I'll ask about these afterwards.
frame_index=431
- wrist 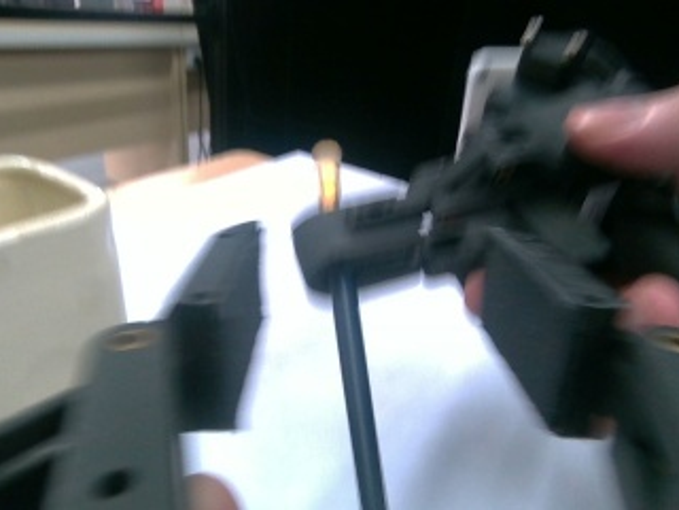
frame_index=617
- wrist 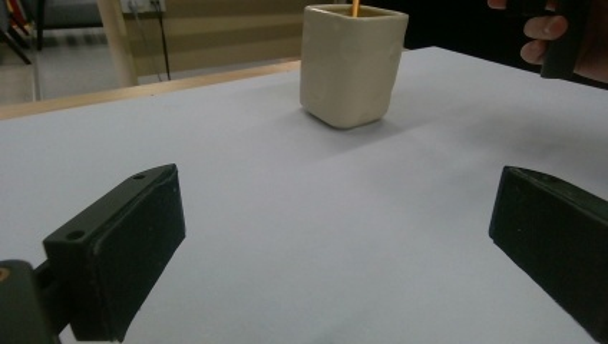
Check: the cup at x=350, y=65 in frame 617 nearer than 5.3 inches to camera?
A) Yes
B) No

B

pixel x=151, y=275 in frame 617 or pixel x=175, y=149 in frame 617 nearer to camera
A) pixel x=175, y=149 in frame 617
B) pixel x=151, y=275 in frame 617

B

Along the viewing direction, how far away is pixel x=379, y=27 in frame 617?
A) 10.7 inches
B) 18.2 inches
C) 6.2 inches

A

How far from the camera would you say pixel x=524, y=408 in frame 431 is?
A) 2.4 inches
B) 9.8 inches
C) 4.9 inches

B

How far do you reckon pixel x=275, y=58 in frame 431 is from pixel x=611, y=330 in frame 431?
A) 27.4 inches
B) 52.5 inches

B

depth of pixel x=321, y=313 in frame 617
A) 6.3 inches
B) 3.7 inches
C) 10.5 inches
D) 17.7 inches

A

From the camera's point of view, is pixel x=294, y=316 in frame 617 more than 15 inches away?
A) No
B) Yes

A

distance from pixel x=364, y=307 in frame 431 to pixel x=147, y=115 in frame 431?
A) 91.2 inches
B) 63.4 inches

B

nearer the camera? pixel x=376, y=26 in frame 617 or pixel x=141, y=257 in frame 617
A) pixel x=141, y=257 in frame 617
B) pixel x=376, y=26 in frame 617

A

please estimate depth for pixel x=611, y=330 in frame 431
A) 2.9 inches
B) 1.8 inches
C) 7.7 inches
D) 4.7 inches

A

